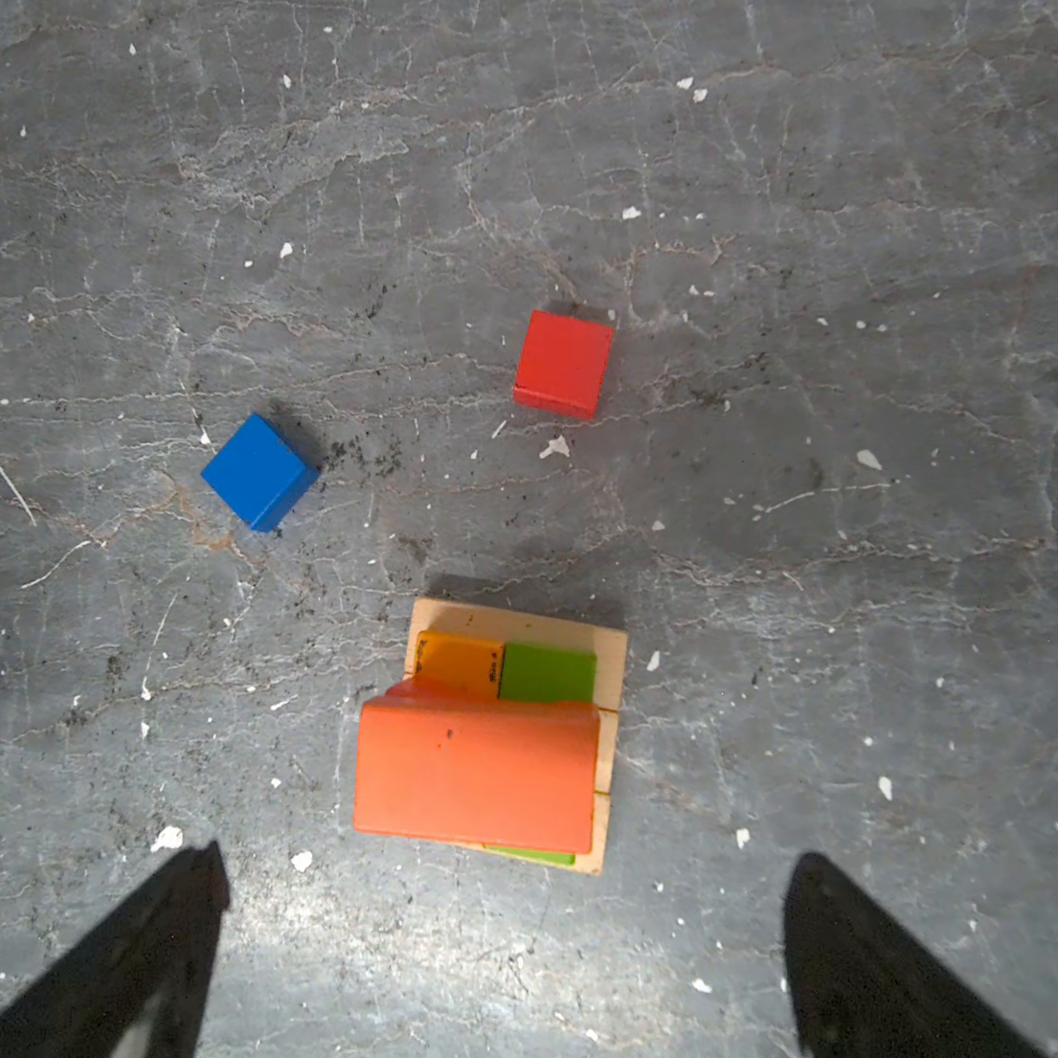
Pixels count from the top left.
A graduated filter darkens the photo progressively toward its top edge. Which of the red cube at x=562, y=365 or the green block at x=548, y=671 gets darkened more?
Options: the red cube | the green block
the red cube

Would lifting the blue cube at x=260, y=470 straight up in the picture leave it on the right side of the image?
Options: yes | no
no

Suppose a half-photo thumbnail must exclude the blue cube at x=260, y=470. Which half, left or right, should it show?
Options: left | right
right

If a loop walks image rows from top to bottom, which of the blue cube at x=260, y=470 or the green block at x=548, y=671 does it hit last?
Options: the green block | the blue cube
the green block

